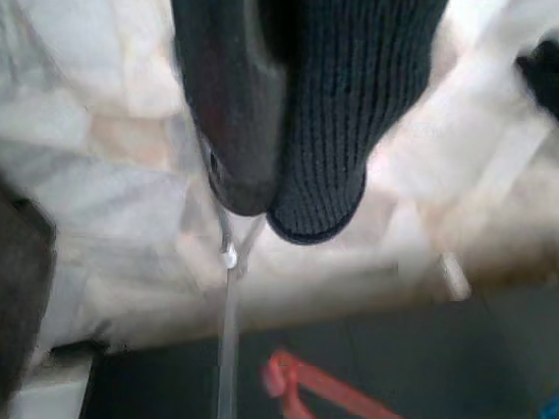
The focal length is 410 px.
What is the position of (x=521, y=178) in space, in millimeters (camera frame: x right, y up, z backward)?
(575, 73, -987)

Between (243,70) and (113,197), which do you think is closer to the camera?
(243,70)

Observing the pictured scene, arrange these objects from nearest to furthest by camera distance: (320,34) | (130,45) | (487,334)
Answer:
1. (320,34)
2. (130,45)
3. (487,334)

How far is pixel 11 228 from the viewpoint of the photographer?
798 mm

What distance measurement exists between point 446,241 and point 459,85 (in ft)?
1.479

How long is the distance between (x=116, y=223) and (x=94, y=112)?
27.1 cm

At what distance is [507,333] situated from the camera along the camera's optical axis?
2.819 feet

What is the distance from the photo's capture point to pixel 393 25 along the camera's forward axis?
0.201ft

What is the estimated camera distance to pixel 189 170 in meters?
0.864

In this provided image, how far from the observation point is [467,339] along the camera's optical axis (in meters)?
0.860

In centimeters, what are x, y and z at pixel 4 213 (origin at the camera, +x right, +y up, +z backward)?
(-55.4, -0.7, -80.0)

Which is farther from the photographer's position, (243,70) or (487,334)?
(487,334)

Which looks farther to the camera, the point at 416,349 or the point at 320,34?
the point at 416,349

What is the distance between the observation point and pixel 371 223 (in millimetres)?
1018

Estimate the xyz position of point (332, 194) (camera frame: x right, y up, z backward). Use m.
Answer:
(0.010, 0.003, -0.077)

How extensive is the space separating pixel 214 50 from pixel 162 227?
36.08 inches

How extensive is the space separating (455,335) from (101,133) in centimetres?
83.8

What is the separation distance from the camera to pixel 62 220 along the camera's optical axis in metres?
0.901

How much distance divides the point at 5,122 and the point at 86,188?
18.9 centimetres

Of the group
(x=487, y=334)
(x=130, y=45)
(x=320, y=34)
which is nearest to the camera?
(x=320, y=34)

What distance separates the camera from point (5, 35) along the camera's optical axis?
654mm

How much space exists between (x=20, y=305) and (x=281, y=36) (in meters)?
0.873

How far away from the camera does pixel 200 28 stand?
71 millimetres
